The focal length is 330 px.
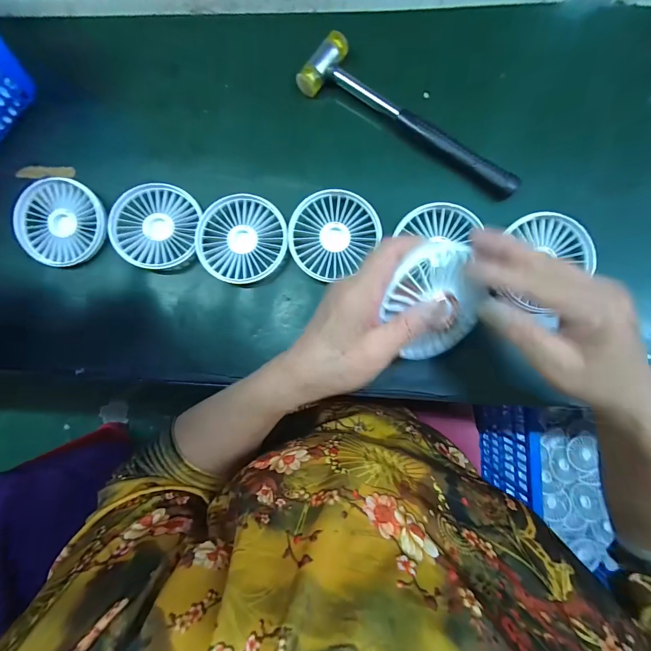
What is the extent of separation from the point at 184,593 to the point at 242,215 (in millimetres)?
296

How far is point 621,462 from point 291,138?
0.410 m

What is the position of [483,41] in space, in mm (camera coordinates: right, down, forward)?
(165, -296, 341)

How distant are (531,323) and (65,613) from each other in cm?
28.5

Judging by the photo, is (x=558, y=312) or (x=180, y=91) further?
(x=180, y=91)

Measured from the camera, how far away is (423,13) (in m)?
0.352

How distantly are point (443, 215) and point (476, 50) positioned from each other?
0.188 meters

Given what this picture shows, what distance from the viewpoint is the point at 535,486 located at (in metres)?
0.610

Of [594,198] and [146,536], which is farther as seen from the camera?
[594,198]

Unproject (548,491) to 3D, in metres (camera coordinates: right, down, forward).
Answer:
(0.577, 0.430, 0.847)

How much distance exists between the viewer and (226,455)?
0.259 m

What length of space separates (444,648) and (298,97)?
0.446 metres

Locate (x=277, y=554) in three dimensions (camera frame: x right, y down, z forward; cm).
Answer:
(-2.6, 12.2, 17.5)

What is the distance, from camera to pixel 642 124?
312 millimetres

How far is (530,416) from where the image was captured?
0.629 metres

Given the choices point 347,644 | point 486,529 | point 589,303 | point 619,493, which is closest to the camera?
point 347,644

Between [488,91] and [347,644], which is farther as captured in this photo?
[488,91]

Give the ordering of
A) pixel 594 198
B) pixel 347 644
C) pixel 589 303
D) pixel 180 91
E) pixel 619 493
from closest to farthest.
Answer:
pixel 347 644 < pixel 589 303 < pixel 619 493 < pixel 594 198 < pixel 180 91

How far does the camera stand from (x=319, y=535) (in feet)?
0.579

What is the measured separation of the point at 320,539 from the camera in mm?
175

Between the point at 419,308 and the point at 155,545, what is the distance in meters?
0.213

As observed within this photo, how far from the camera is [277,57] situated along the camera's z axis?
1.170 feet

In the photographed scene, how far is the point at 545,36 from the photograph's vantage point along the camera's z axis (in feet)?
1.084
